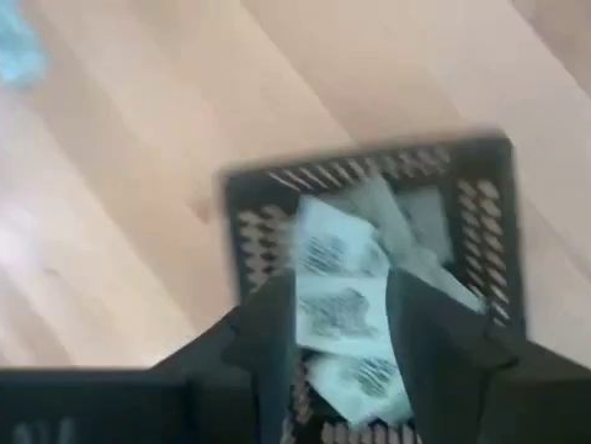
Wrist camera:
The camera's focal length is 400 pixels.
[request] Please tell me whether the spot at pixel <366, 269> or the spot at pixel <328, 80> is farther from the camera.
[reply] the spot at pixel <328, 80>
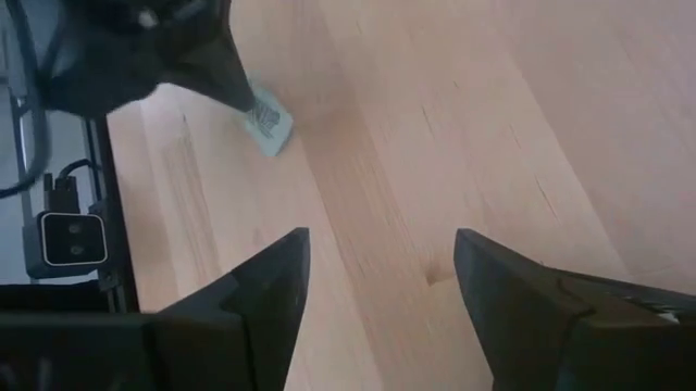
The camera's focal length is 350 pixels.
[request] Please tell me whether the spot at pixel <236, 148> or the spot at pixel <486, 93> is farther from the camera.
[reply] the spot at pixel <236, 148>
